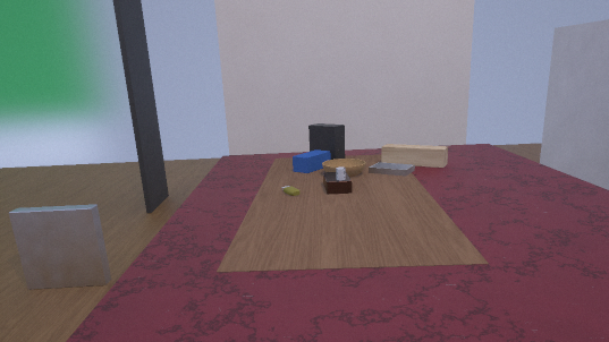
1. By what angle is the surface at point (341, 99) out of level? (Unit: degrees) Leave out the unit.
90
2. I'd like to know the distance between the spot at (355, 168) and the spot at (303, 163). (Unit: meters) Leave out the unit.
0.10
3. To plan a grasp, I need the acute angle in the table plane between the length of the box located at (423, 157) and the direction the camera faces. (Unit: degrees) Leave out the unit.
60
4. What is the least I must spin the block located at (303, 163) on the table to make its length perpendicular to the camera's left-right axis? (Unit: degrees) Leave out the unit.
38
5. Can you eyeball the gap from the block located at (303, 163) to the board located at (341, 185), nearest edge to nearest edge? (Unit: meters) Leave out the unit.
0.08
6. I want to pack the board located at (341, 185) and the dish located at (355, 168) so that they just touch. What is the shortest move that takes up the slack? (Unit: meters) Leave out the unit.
0.02
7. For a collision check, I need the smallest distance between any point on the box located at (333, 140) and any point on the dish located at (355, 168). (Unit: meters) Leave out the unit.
0.05
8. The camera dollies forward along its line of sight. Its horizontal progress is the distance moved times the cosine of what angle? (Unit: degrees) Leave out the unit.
12
